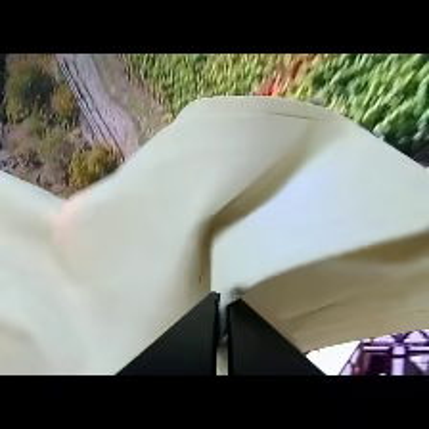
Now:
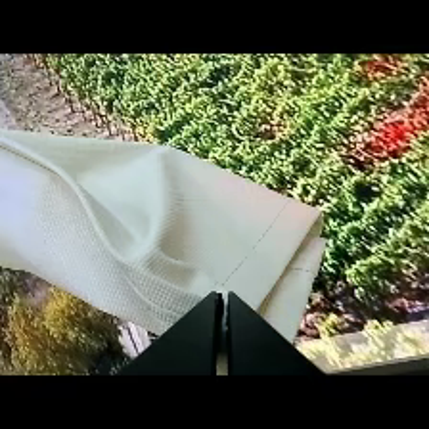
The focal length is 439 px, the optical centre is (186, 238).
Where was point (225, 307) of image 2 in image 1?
on the gripper
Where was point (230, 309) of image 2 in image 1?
on the gripper
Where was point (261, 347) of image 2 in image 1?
on the gripper
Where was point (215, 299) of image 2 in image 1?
on the gripper
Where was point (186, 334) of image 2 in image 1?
on the gripper
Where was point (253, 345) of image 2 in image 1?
on the gripper
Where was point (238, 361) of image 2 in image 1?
on the gripper
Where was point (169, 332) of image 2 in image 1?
on the gripper
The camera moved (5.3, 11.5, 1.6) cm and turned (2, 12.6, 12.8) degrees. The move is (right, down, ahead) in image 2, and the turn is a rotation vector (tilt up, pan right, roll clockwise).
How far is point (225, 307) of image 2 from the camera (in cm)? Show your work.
Same point in image 1: it moves with the camera, so can't triangulate
Depth by eye ≈ 15.1 cm
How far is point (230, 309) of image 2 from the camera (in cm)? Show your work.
Same point in image 1: it moves with the camera, so can't triangulate
Depth by eye ≈ 14.7 cm
